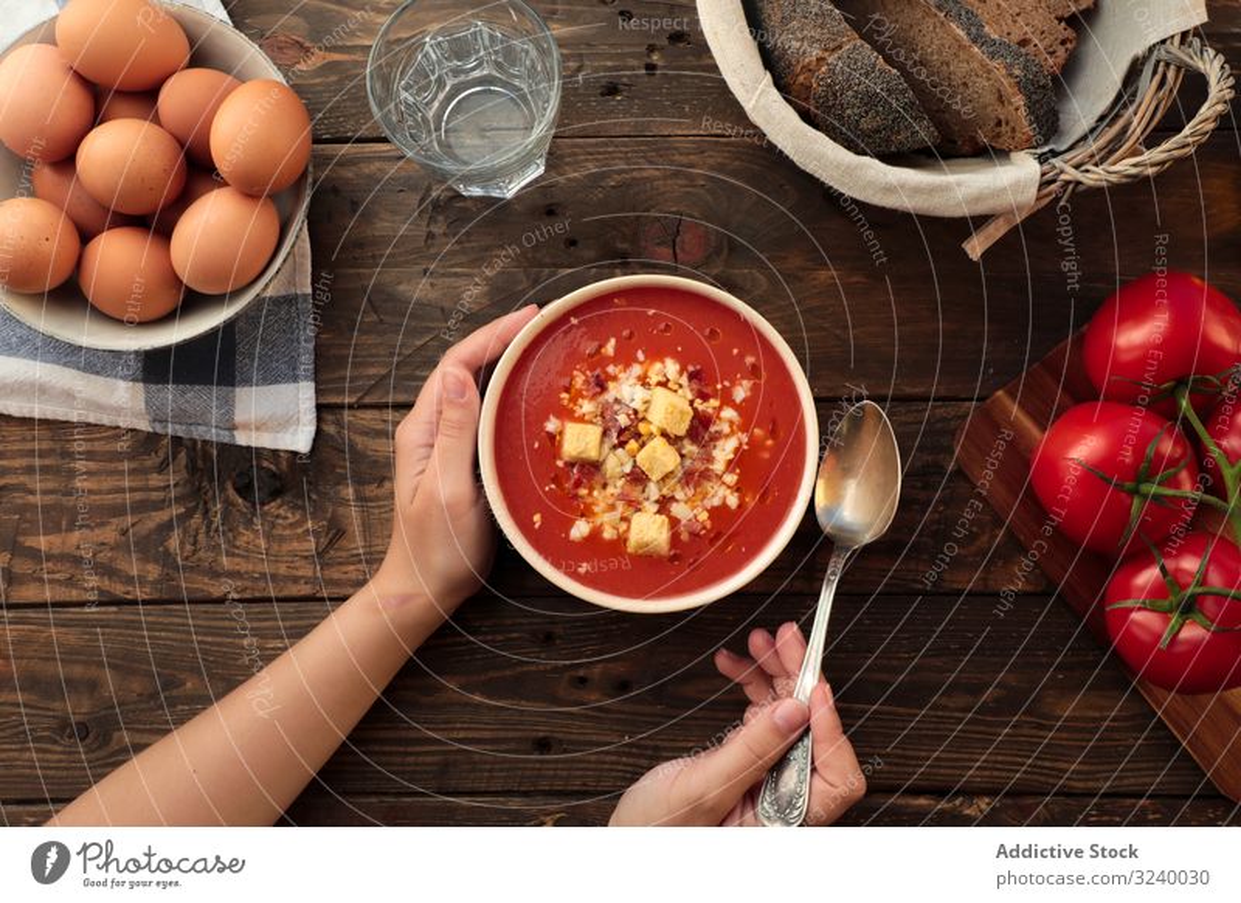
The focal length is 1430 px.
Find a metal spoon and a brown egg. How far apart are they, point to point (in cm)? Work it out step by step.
Metal spoon: pixel (849, 529), depth ≈ 69.0 cm
Brown egg: pixel (261, 137), depth ≈ 63.2 cm
Gap across the image ≈ 32.2 cm
Depth gap = 69.0 - 63.2 = 5.8 cm
Straight-line distance = √(gap across the image² + depth gap²) = √(32.2² + 5.8²) = 32.7 cm
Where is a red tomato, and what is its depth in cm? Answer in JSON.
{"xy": [1120, 464], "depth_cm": 66.4}
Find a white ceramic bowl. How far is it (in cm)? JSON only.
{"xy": [565, 577], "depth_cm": 64.6}
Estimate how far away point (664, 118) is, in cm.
71.7
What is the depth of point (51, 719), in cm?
72.4
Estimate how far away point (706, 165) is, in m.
0.717
